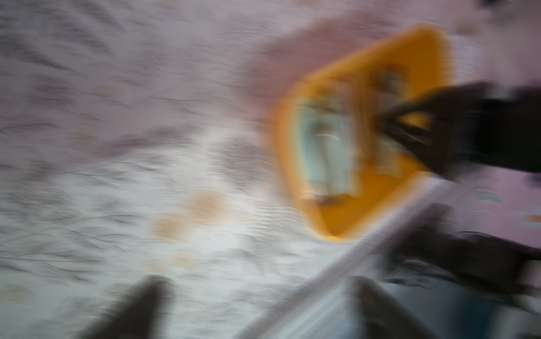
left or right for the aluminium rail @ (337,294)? right
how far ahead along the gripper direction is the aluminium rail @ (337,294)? ~140 mm
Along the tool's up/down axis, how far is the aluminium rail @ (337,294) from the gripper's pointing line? 225 mm down
